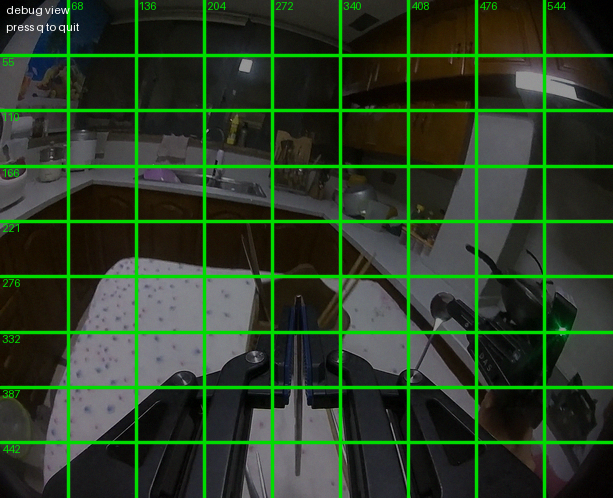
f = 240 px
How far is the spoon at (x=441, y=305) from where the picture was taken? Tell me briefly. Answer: 0.24m.
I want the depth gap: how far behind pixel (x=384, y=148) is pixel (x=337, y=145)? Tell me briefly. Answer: That's about 0.62m.
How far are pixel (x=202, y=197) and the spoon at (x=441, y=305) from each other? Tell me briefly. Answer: 1.22m
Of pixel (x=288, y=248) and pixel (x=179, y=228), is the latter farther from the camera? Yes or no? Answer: No
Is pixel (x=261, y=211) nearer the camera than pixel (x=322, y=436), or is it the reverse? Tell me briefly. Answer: Pixel (x=322, y=436) is in front.
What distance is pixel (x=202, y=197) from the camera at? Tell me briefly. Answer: Somewhere near 1.19m.
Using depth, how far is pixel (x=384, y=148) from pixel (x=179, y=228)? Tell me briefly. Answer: Around 1.32m.
